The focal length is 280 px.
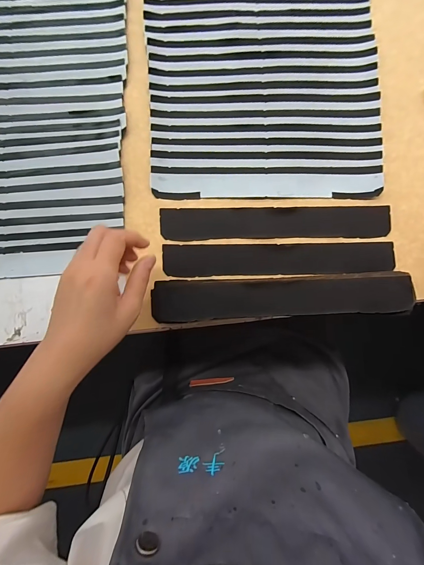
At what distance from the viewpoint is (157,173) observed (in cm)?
31.8

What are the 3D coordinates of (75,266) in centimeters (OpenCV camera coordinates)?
(-11.3, -1.3, 23.4)

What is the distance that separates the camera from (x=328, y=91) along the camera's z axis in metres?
0.324

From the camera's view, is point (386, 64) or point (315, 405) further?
point (315, 405)

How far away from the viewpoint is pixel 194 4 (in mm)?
322

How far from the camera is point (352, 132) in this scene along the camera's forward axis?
0.323 metres

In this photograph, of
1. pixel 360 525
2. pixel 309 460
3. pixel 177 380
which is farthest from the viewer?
pixel 177 380

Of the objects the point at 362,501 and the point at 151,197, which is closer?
the point at 362,501

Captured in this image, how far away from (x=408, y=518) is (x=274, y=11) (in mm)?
522

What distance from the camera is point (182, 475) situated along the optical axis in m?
0.228

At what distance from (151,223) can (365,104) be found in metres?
0.283

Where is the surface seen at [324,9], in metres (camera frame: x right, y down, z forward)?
(0.132, -0.321, 0.324)

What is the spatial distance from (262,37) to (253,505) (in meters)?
0.462

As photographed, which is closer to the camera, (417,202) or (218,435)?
(218,435)

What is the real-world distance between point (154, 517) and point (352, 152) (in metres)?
0.393

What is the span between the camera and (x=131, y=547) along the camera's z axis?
17.9 centimetres

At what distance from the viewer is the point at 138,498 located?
208 mm

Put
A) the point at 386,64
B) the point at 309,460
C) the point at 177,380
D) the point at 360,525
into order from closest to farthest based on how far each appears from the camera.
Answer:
the point at 360,525, the point at 309,460, the point at 386,64, the point at 177,380

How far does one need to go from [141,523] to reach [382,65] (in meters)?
0.493

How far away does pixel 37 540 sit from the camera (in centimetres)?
22.8

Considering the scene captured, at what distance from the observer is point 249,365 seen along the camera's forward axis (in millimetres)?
473

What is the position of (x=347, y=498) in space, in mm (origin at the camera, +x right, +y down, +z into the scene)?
(107, 171, 226)

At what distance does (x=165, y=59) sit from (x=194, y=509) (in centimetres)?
43.6
